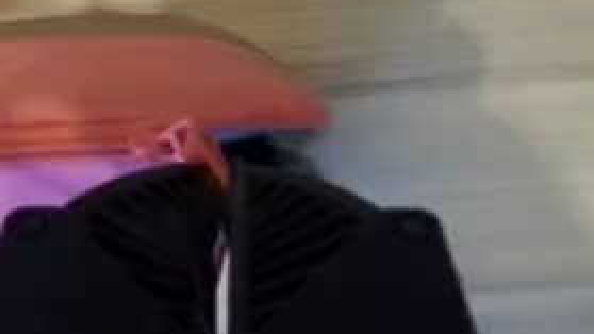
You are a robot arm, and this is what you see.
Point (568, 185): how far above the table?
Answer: Around 0.0 cm.
